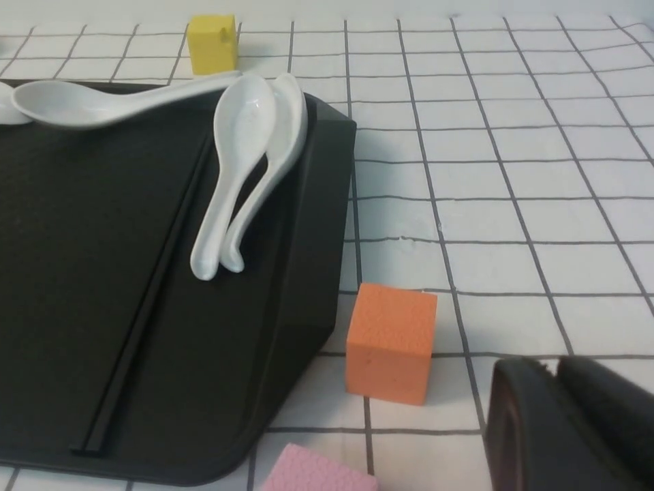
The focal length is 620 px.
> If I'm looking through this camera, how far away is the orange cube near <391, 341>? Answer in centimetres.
22.0 centimetres
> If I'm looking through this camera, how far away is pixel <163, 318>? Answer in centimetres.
26.6 centimetres
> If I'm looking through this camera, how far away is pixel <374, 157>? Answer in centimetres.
36.1 centimetres
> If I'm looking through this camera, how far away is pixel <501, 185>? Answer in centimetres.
34.1 centimetres
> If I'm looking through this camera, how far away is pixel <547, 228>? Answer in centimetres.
31.4 centimetres
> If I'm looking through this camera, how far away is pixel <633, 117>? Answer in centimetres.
39.1 centimetres
